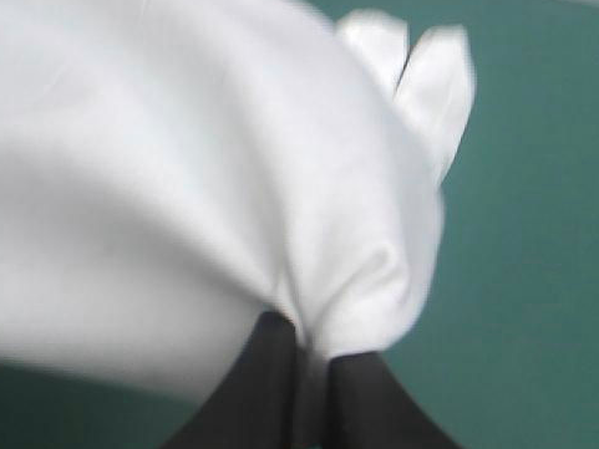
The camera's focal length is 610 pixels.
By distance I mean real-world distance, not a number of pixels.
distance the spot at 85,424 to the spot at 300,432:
0.269 meters
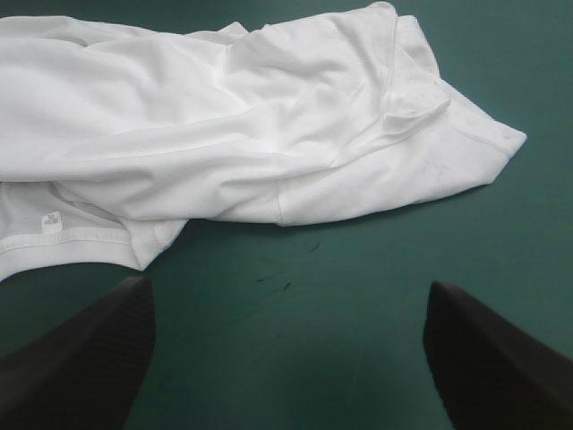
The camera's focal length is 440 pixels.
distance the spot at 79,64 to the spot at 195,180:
0.158 meters
